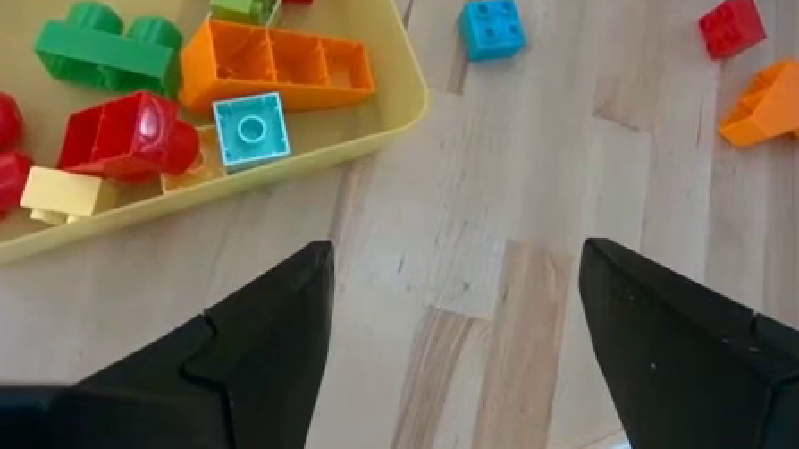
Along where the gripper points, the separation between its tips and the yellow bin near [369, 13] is 25.0 centimeters.
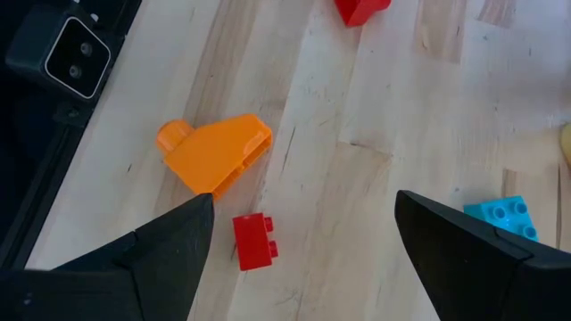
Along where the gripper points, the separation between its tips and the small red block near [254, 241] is 5.2 centimeters.
